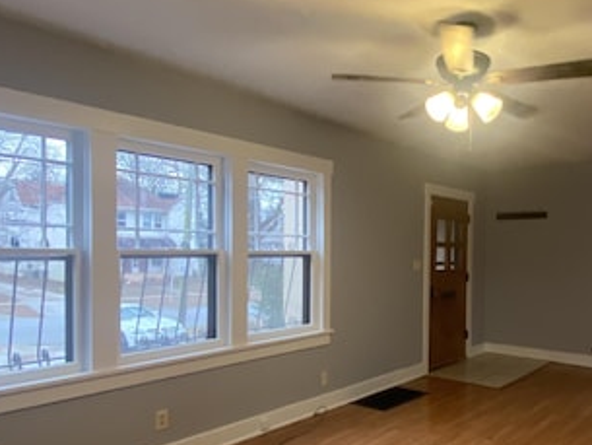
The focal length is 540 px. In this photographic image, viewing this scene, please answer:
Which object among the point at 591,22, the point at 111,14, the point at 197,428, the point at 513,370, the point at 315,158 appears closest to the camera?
the point at 591,22

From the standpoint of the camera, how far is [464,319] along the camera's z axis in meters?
6.09

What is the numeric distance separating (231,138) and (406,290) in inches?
94.9

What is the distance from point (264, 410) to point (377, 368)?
4.47ft

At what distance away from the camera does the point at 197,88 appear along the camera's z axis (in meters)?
3.68

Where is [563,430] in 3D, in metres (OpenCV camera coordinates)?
(1.97, 1.54, 3.58)

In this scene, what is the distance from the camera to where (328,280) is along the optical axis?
446cm

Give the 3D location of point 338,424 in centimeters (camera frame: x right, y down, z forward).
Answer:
(34, 154, 401)

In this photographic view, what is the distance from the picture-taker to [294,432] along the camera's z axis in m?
3.89

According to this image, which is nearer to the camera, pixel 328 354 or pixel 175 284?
pixel 175 284

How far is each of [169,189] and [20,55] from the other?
39.8 inches

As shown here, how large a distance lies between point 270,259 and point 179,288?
0.77m

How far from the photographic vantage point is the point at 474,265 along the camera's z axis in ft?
20.8

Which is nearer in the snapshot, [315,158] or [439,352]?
[315,158]

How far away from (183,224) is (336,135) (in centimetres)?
156

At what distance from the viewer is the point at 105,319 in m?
3.25

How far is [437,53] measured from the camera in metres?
2.86

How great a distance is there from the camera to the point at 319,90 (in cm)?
370

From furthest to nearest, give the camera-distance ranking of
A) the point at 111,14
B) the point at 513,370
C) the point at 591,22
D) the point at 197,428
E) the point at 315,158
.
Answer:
the point at 513,370
the point at 315,158
the point at 197,428
the point at 111,14
the point at 591,22

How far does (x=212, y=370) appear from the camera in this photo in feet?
12.1

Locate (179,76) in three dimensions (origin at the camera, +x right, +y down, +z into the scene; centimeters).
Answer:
(-66, -87, 360)

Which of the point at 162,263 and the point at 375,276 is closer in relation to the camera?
the point at 162,263

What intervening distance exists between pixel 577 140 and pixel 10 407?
4601mm
